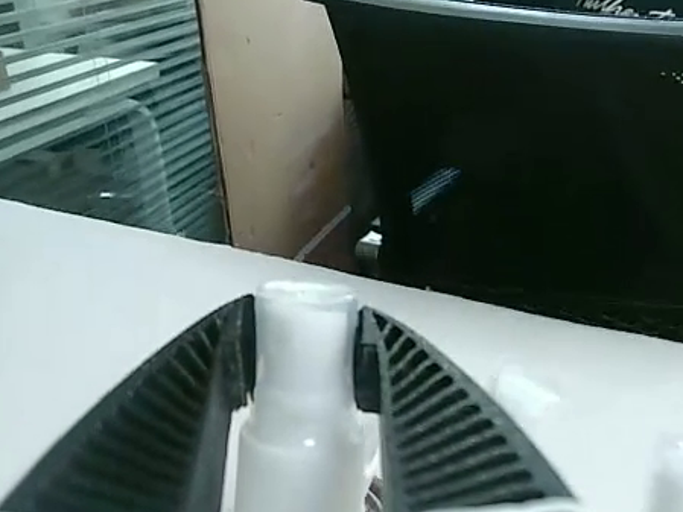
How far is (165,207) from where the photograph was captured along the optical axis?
1133 millimetres

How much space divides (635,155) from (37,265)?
46.8 cm

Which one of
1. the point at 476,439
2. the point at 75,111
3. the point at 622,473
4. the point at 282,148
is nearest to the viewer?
the point at 476,439

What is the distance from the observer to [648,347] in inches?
17.02

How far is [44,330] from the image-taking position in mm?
482

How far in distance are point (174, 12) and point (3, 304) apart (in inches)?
27.03

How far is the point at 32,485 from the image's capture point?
86mm

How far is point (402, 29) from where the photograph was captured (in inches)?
18.30

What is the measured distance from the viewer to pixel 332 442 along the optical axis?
0.445 feet

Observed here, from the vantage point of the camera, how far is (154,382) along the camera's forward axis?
108 millimetres

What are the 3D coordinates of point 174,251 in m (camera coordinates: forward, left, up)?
(0.578, 0.141, 0.004)

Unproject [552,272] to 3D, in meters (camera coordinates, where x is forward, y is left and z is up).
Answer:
(0.589, -0.181, -0.014)

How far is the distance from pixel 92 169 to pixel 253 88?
0.29 meters

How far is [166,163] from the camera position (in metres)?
1.12

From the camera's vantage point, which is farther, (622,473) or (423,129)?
(423,129)

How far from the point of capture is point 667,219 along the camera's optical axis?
50.6cm

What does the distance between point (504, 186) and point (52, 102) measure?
656 millimetres

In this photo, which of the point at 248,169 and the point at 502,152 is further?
the point at 248,169

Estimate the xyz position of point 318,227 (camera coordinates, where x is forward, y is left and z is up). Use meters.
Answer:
(1.406, 0.047, 0.060)

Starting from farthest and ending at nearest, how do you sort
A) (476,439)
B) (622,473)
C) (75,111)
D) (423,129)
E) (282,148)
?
(282,148), (75,111), (423,129), (622,473), (476,439)

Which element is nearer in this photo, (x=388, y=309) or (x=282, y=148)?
(x=388, y=309)

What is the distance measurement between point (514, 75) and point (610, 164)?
0.10 metres

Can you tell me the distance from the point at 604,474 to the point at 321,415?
26.3cm
